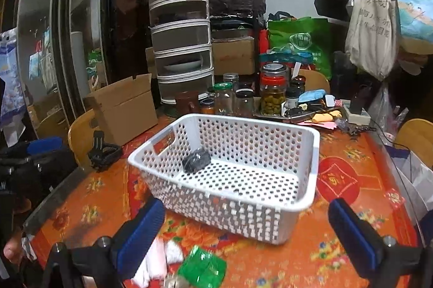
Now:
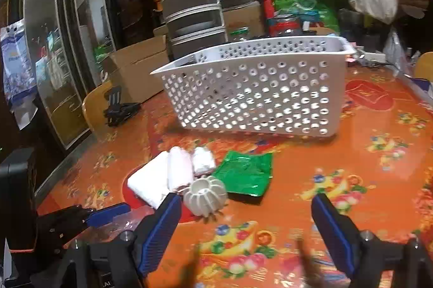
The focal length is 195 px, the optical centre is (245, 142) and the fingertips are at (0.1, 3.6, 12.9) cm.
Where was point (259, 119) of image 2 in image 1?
[222, 222]
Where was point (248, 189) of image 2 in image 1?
[205, 287]
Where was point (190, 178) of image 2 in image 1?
[163, 269]
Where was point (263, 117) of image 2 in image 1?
[225, 224]
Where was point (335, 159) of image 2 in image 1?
[280, 264]
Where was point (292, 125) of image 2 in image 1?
[249, 232]
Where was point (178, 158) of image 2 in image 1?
[154, 251]
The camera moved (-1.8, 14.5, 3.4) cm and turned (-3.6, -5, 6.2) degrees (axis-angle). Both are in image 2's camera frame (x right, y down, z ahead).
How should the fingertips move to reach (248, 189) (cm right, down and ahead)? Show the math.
In image 1: (205, 287)
Lens distortion: too large to triangulate
Estimated depth ~ 19.5 cm
Right of the camera = (x - centre x) * depth / focal length = (248 - 245) * 19.5 / 195 = 0.3 cm
Down from the camera = (y - centre y) * depth / focal length = (189 - 142) * 19.5 / 195 = 4.7 cm
Offset = (right, down, depth) - fingertips = (0.3, 4.7, 19.5) - (0.1, 3.6, 12.9) = (0.2, 1.1, 6.6) cm
Between the fingers? no
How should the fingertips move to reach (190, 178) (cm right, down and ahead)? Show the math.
In image 1: (163, 269)
Lens distortion: too large to triangulate
Estimated depth ~ 21.3 cm
Right of the camera ~ -6.4 cm
Down from the camera ~ 4.1 cm
Offset = (right, down, depth) - fingertips = (-6.4, 4.1, 21.3) - (0.1, 3.6, 12.9) = (-6.5, 0.5, 8.4) cm
Between the fingers? no
